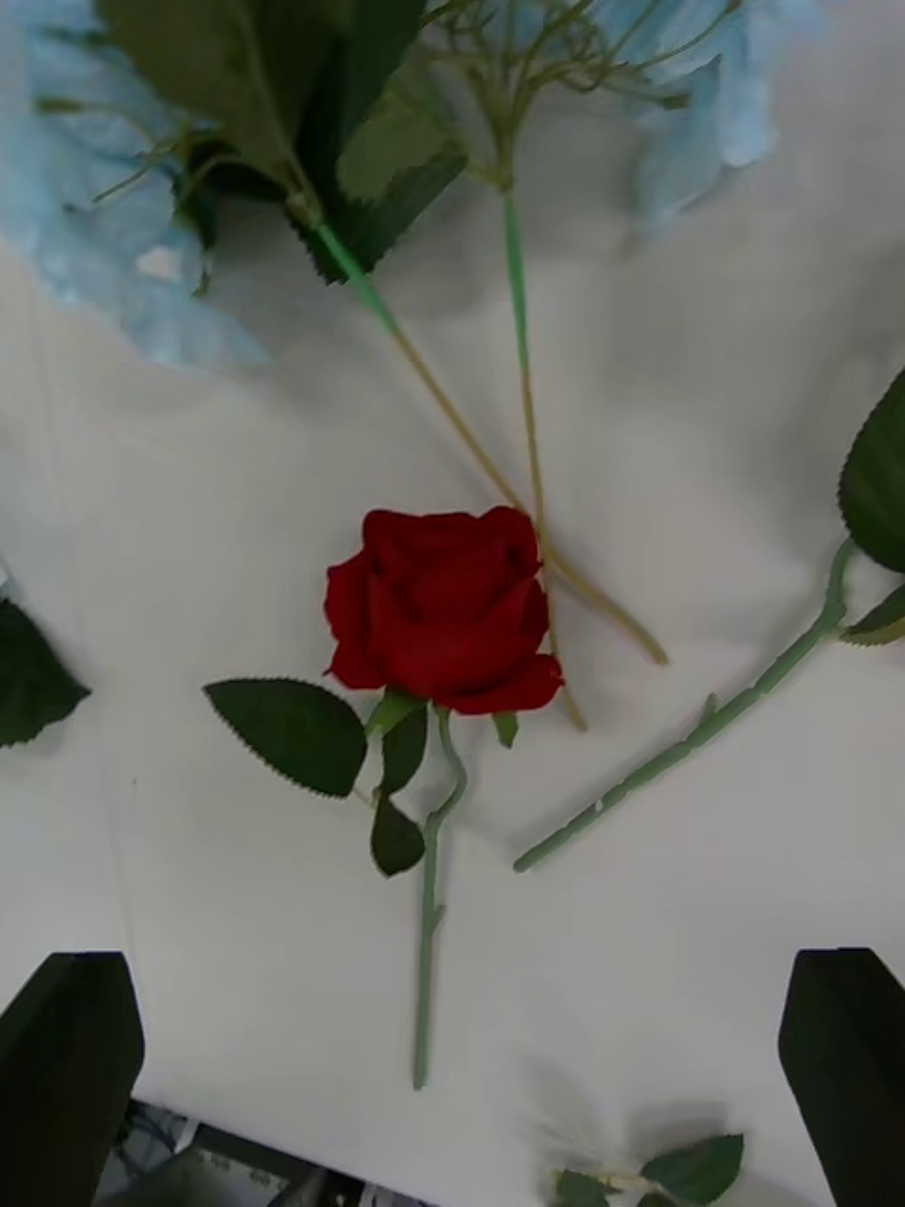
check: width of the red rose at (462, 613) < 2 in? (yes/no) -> no
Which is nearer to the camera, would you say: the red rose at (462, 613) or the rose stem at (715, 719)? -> red rose
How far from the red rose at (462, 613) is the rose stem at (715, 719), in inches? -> 4.5
